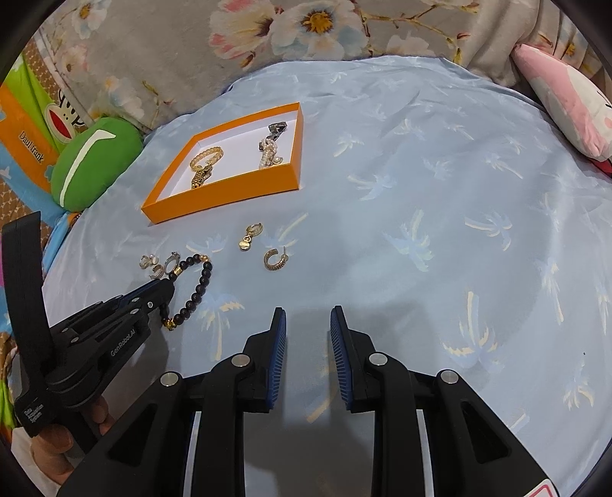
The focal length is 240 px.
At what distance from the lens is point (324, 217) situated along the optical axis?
0.203 m

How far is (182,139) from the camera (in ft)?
1.428

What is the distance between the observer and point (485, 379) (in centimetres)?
9.8

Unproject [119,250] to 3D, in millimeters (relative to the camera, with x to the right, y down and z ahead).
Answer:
(-276, -9, 267)

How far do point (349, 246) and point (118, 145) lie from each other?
2.445 feet

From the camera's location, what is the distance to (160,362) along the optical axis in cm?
15.4

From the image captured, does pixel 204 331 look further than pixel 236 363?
Yes

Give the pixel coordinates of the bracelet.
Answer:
(199, 290)

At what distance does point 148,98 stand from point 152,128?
0.113 meters

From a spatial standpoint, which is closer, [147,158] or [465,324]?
[465,324]

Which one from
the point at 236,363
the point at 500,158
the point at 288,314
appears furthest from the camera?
the point at 500,158

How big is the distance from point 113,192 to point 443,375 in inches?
27.03

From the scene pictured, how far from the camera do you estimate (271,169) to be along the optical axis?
0.704 ft

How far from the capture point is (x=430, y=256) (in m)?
0.157

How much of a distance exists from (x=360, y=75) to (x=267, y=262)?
0.438 meters

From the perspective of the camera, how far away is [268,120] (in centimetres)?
35.4

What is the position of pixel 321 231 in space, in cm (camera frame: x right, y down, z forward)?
(1.1, -2.1, 19.5)

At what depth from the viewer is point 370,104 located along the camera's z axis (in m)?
0.329
